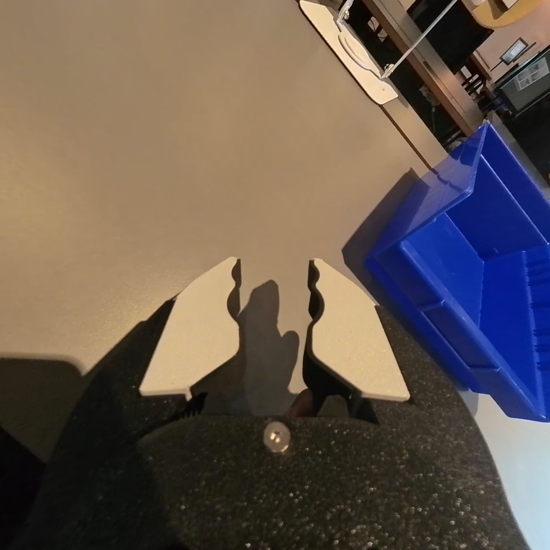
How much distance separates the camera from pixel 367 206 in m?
0.281

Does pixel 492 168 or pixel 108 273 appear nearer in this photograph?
pixel 108 273

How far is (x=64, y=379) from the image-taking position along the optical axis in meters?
0.102

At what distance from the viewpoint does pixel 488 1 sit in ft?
1.184

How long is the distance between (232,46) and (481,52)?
6467mm

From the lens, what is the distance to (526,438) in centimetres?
27.4

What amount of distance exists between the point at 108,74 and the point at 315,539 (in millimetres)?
261

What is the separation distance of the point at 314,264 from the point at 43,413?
0.132 meters

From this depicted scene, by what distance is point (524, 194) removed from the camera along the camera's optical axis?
1.081 feet

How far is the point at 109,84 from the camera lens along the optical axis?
16.5 centimetres

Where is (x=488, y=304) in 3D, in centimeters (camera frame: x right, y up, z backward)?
(29.9, -4.1, -32.4)

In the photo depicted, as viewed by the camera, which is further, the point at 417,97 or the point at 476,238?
the point at 417,97

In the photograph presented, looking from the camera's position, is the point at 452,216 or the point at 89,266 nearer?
the point at 89,266

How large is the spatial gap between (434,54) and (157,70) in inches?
89.45

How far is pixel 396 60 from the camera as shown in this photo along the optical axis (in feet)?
4.749

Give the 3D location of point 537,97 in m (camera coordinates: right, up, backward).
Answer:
(1.749, 1.184, -1.538)

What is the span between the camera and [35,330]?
10.3 cm
